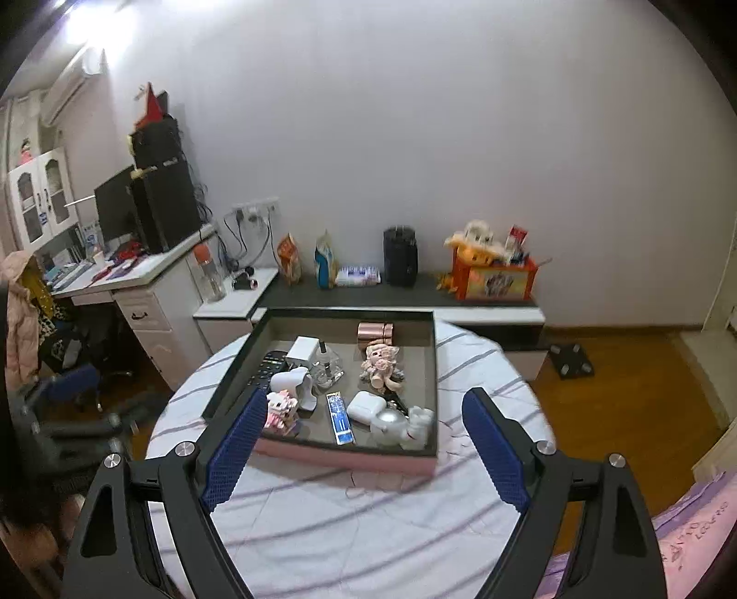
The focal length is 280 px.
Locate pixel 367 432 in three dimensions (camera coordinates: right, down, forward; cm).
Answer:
(0.5, 14.3, 32.9)

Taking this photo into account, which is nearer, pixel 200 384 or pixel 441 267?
pixel 200 384

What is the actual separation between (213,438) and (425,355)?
38.4 centimetres

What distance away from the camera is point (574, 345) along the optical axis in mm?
1301

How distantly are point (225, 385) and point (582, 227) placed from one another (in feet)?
4.968

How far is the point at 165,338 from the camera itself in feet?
3.278

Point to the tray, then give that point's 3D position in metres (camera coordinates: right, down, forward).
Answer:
(346,461), at (-0.018, 0.157, 0.278)

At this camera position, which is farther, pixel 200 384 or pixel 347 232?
pixel 347 232

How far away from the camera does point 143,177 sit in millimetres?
780

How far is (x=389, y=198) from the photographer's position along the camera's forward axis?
111.8cm

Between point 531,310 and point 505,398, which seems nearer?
point 505,398

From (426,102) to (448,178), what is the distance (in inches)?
13.12

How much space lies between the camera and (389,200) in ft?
3.675

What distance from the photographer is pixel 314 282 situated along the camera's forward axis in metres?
1.284

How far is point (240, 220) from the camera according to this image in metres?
1.222

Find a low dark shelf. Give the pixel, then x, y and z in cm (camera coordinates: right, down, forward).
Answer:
[396, 295], at (13.6, -8.2, 114.4)

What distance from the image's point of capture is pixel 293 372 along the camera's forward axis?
1.153 ft

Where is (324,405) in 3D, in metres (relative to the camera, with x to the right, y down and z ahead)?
(-0.052, 0.121, 0.370)

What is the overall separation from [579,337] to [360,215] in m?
1.466
